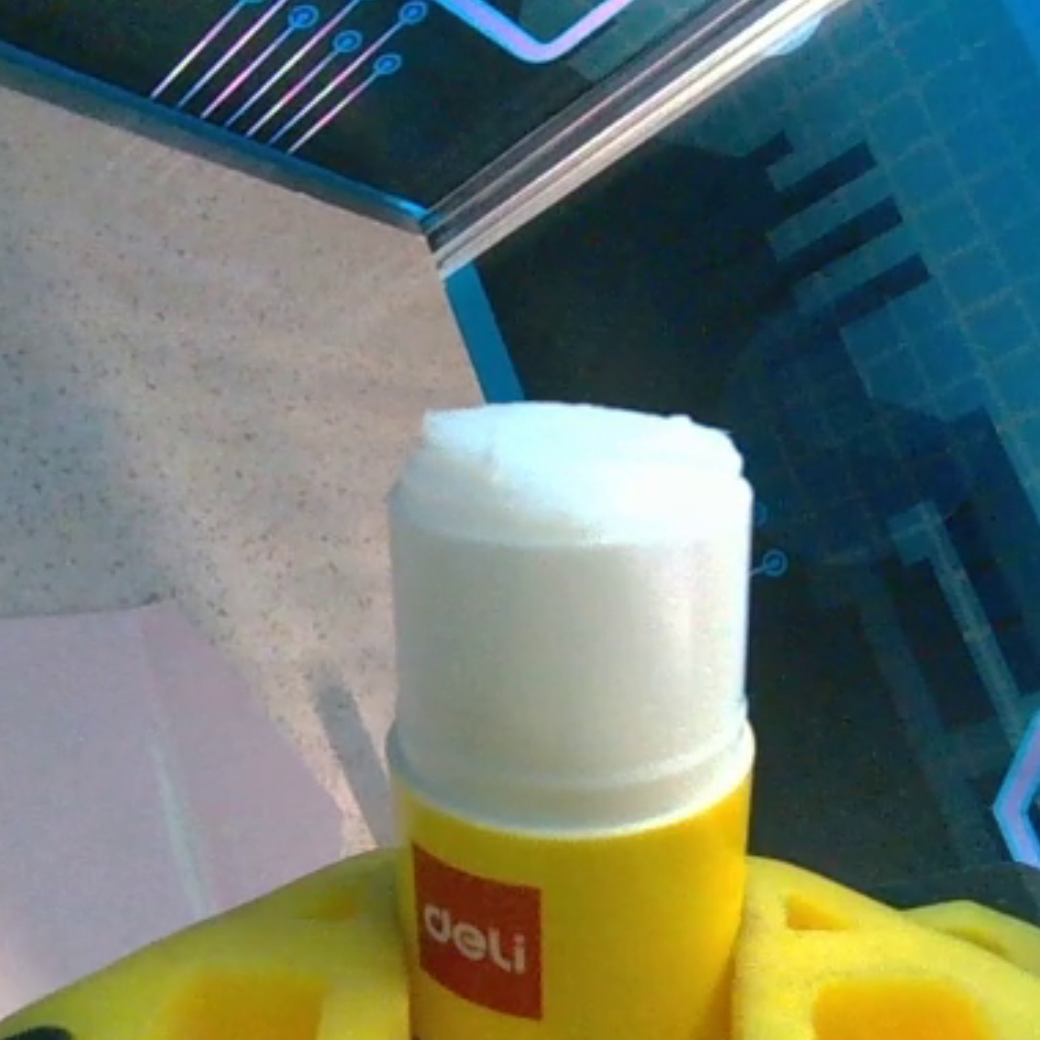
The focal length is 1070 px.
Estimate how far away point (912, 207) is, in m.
0.69
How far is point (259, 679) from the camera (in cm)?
49.7
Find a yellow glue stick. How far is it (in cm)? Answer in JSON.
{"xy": [572, 539], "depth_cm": 5.9}
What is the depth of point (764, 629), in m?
0.74
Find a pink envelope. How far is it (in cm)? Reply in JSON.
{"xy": [102, 791], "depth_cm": 40.9}
